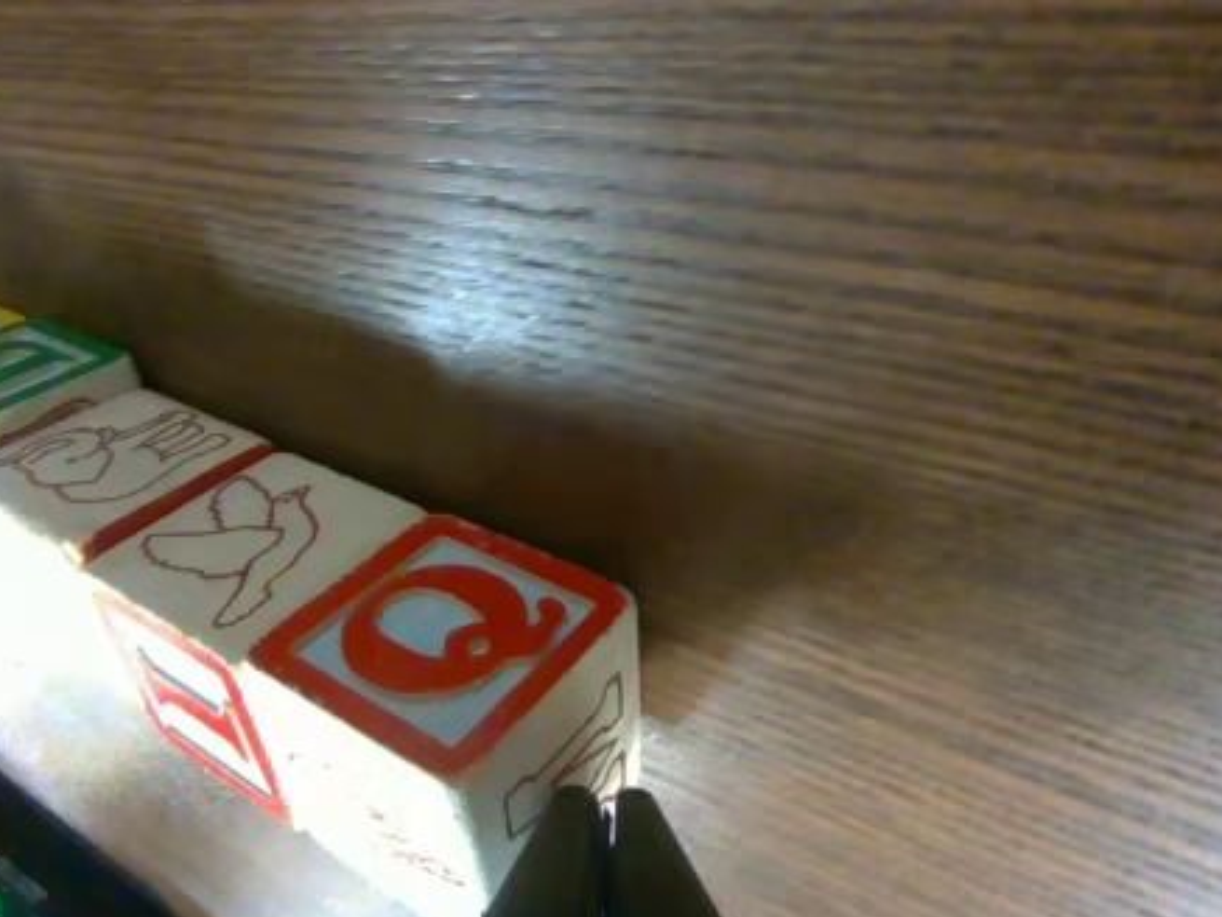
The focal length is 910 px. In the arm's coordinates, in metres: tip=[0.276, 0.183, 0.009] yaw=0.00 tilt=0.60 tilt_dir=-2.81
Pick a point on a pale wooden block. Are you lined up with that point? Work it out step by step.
Pale wooden block: pixel (443, 683)
Spot straight below the gripper: (689, 712)
Offset right in the image ≈ -0.014 m
Offset up in the image ≈ 0.018 m
Image right, in the arm's axes = (cos(yaw), sin(yaw)) = (cos(0.00), sin(0.00)) = (1.000, 0.000)
Image up, in the arm's axes = (-sin(yaw), cos(yaw)) = (0.000, 1.000)
Move = offset right × image right + offset up × image up = -0.014 × (1.000, 0.000) + 0.018 × (0.000, 1.000) = (-0.014, 0.018) m
New position = tip + move = (0.276, 0.183) + (-0.014, 0.018) = (0.262, 0.201) m
Distance to move = √((-0.014)² + 0.018²) = 0.023 m
Lined up (within 0.02 m)? 0.023 ≥ 0.02, so no
